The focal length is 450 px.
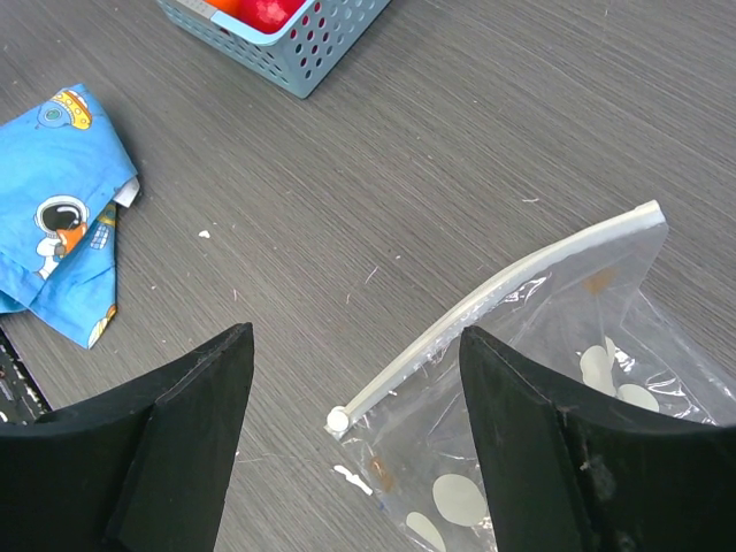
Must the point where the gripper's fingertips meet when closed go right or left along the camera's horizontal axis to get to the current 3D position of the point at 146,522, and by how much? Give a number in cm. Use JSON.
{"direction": "left", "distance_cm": 3.5}

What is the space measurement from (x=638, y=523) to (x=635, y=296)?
0.304 m

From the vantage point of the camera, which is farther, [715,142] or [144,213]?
[144,213]

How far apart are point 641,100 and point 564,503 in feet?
1.273

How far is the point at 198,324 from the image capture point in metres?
0.371

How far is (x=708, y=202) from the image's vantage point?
1.076ft

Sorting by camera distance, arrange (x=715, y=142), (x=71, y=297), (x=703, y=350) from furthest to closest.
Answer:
(x=71, y=297) > (x=715, y=142) > (x=703, y=350)

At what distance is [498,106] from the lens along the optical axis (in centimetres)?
38.0

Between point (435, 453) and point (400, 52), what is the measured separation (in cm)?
34.6

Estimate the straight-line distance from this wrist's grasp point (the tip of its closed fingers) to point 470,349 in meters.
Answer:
0.038

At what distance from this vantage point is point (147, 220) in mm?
408

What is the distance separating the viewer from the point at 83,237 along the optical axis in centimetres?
39.1

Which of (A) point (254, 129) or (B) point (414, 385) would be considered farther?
(A) point (254, 129)

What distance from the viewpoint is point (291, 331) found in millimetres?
355

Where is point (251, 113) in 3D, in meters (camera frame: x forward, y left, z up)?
(0.421, 0.104, 0.157)

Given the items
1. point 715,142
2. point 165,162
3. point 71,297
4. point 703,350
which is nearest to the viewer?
point 703,350

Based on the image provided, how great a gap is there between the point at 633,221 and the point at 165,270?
0.355 meters

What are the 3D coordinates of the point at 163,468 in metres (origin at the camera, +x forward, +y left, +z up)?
(0.084, 0.037, -0.035)

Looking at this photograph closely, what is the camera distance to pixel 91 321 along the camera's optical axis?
383 millimetres

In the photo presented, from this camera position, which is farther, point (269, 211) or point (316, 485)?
point (269, 211)

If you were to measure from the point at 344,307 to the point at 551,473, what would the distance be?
0.279 metres

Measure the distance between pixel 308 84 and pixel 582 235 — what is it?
268 millimetres

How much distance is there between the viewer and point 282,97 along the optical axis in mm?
420

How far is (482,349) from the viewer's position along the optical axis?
4.86 inches

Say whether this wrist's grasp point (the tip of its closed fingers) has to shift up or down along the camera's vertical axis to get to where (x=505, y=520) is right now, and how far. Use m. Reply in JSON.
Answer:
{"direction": "down", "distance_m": 0.038}

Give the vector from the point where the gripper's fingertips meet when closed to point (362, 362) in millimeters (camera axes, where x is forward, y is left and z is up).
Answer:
(190, -3, -43)

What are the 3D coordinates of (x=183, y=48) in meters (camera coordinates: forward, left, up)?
(0.459, 0.183, 0.238)
